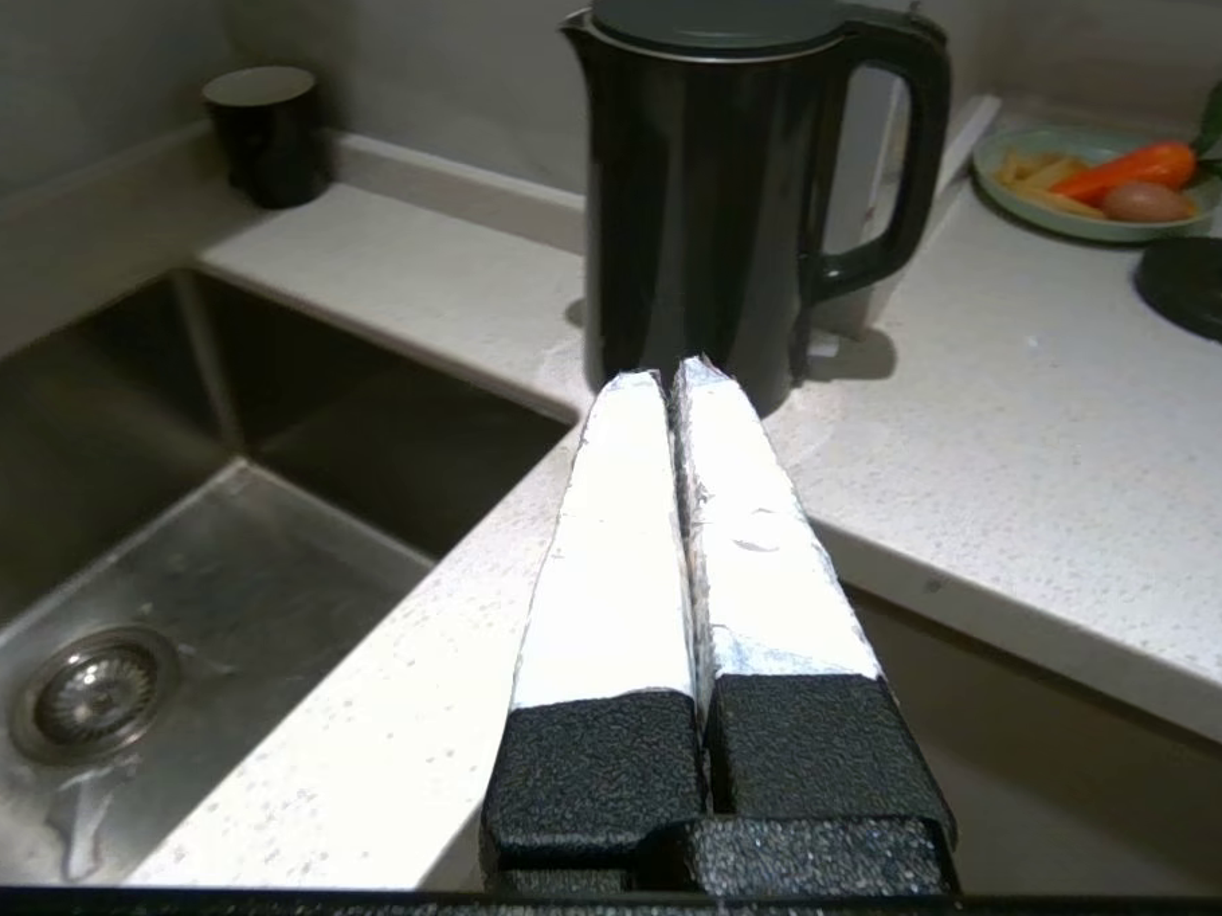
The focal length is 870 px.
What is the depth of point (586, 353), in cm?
57.0
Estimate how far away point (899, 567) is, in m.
0.467
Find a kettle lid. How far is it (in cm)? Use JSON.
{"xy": [690, 14], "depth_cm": 42.5}
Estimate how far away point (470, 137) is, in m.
0.714
